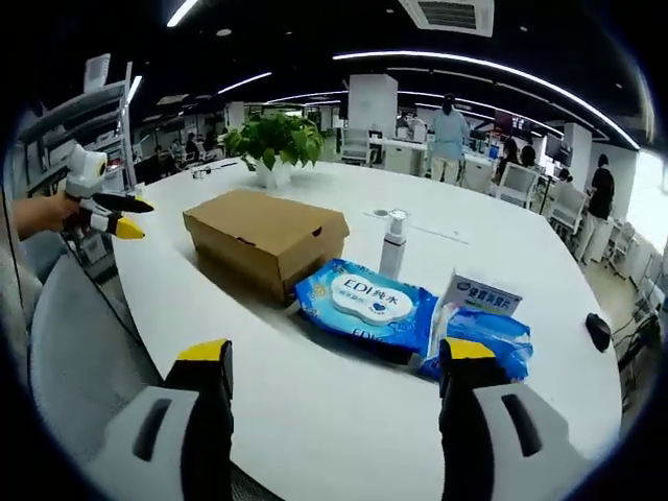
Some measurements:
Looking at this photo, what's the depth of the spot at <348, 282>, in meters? about 0.298 m
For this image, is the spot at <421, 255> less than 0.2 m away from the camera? no
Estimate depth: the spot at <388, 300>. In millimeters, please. about 267 mm
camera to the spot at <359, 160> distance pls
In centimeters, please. about 326.5 cm
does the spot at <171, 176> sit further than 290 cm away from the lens no
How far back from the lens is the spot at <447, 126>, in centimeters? about 209.8 cm
